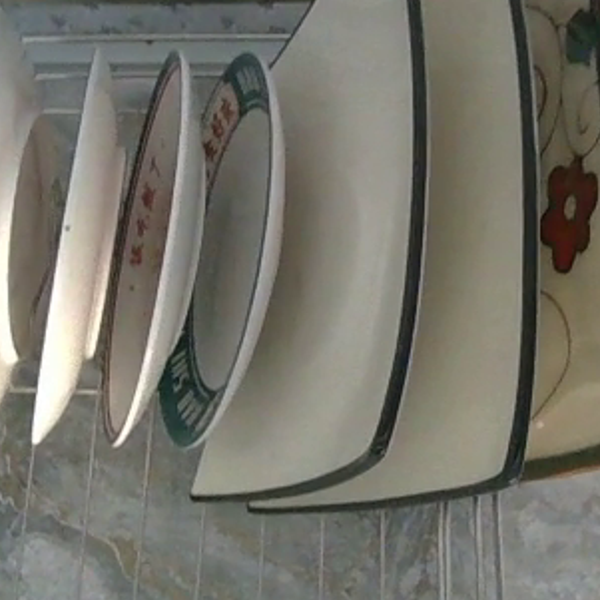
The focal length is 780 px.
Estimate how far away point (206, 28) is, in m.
0.522
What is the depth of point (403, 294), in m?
0.215
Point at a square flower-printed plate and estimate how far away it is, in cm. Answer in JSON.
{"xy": [591, 411], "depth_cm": 22.5}
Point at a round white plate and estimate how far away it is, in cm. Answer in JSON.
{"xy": [80, 282], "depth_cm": 28.9}
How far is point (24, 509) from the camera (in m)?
0.413
